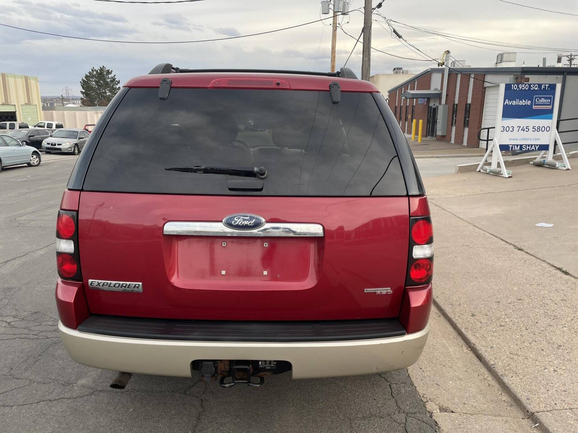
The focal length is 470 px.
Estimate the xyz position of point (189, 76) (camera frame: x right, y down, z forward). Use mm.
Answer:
(-561, -796, 2641)

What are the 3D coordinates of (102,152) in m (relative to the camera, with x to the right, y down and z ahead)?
(-0.99, -0.34, 2.48)

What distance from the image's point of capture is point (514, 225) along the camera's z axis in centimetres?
742

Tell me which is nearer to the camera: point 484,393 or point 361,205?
point 361,205

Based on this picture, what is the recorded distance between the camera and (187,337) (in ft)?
7.70

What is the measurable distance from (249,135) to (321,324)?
45.3 inches

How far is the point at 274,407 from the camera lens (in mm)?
3047

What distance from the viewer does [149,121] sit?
2.55 m

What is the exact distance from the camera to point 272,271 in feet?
7.88

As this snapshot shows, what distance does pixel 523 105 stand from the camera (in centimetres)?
1242

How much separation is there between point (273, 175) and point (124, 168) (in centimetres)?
78

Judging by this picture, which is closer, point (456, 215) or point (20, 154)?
point (456, 215)

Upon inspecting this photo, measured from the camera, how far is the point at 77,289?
2457 mm

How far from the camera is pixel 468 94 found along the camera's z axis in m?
27.4

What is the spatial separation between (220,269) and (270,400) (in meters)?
1.23

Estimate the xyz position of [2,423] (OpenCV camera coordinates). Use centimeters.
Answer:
(-174, 126, 283)

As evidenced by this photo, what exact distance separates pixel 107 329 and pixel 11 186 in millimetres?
13983

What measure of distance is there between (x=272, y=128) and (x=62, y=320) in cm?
154

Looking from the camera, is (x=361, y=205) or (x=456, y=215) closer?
(x=361, y=205)

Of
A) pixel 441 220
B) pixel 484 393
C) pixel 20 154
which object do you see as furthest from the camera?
pixel 20 154

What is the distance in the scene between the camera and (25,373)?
343 cm

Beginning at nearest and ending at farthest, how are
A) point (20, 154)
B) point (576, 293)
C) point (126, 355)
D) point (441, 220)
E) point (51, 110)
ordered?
1. point (126, 355)
2. point (576, 293)
3. point (441, 220)
4. point (20, 154)
5. point (51, 110)

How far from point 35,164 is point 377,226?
72.9 feet
